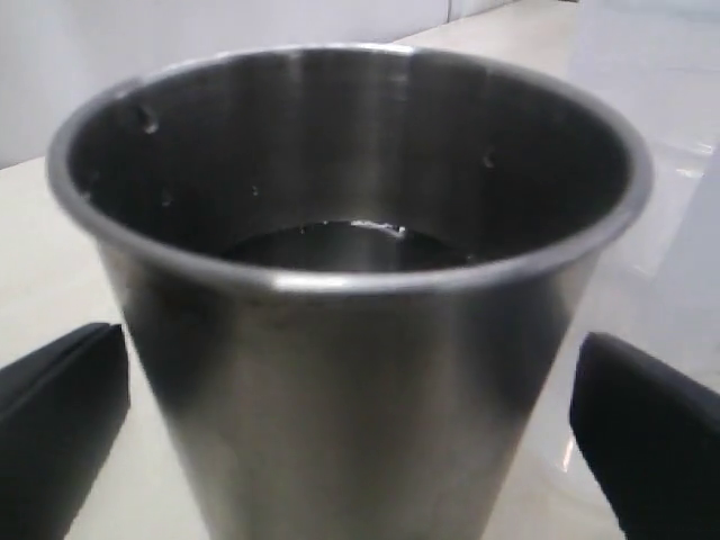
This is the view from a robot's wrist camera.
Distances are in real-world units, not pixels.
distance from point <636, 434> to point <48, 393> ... 0.086 metres
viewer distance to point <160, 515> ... 0.180 metres
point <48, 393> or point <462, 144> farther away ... point <462, 144>
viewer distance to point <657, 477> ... 0.081 metres
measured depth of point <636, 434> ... 0.086 metres
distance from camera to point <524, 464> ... 0.196 metres
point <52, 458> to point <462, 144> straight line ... 0.095 metres
